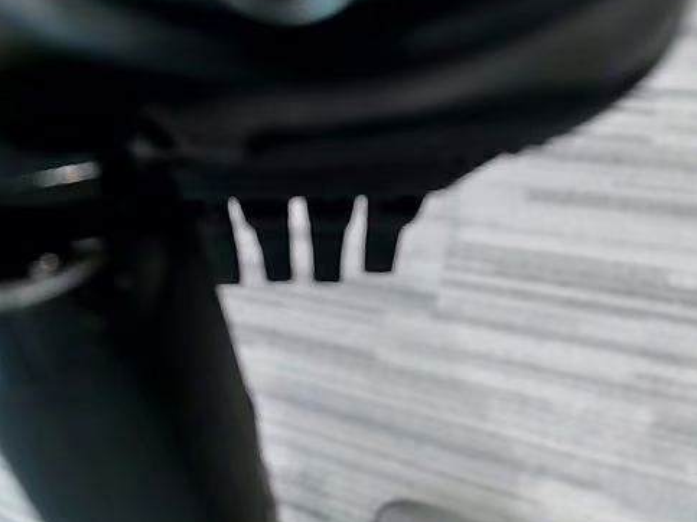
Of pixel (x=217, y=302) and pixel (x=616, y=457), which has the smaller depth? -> Pixel (x=217, y=302).
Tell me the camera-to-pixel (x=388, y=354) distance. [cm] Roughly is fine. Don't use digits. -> Sixty centimetres.
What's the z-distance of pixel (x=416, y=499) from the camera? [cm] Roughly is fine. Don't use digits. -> Fifty-three centimetres.
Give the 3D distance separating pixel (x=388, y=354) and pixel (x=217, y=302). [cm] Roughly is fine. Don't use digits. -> Fifty-four centimetres.
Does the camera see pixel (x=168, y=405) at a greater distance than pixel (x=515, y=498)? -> No.
